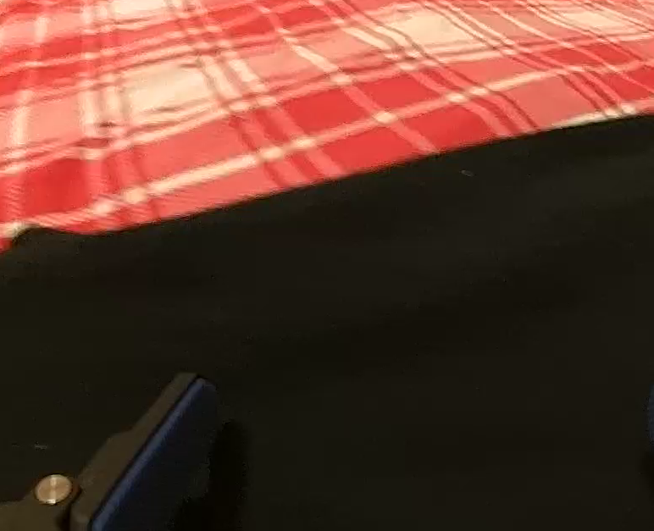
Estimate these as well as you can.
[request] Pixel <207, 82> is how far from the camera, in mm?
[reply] 247 mm
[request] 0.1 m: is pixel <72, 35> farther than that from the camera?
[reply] Yes
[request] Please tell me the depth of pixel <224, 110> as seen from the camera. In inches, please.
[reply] 9.0 in
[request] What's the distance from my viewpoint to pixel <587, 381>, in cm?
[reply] 12.5 cm
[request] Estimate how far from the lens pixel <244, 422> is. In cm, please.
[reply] 12.1 cm
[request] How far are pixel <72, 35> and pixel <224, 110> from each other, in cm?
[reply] 17.5 cm
